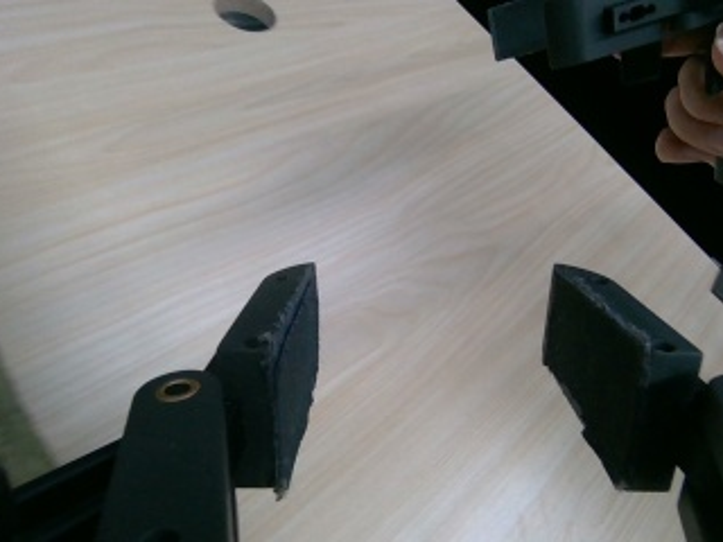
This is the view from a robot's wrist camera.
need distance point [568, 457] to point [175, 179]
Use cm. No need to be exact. 30 cm
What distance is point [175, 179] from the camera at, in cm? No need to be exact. 30 cm
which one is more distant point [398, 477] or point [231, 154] Point [231, 154]
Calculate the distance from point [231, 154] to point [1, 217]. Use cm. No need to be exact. 13 cm
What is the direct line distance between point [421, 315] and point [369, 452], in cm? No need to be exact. 9 cm
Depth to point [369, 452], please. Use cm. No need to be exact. 26 cm
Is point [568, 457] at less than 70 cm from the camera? Yep
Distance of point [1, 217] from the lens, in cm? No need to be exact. 26 cm
